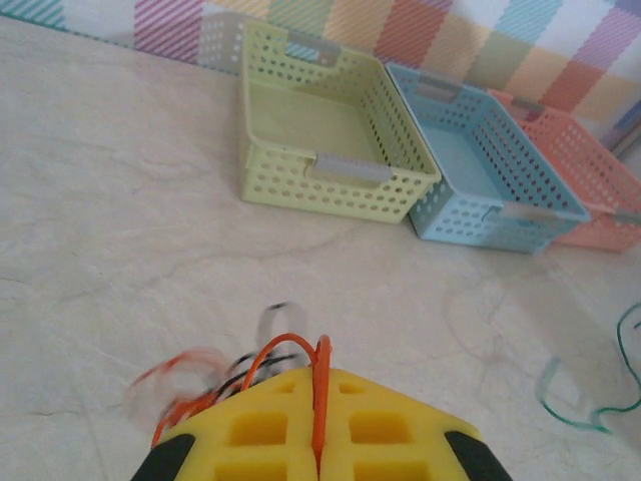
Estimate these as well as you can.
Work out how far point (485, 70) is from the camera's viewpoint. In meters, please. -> 0.673 m
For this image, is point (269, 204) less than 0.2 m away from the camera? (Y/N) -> N
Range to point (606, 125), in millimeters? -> 803 mm
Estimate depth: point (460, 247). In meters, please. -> 0.484 m
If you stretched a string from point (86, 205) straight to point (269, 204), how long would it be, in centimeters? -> 17.1 cm
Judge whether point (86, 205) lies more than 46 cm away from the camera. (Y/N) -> N
